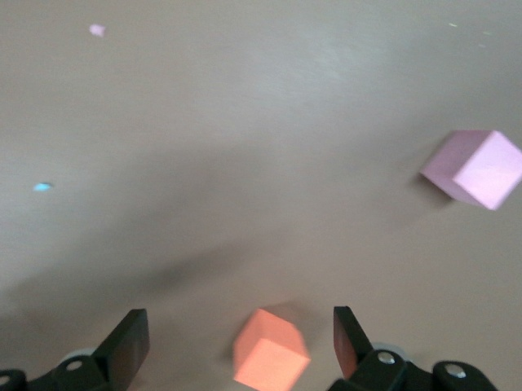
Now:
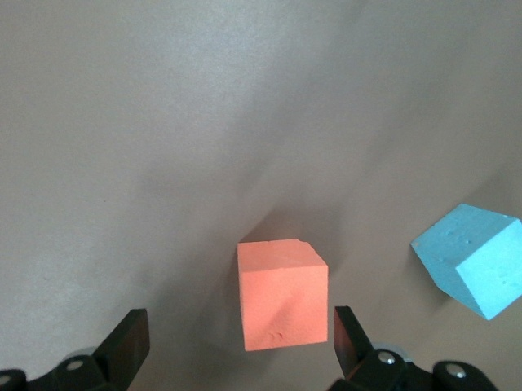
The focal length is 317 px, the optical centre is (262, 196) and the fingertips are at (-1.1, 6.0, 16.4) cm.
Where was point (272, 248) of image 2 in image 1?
[278, 324]
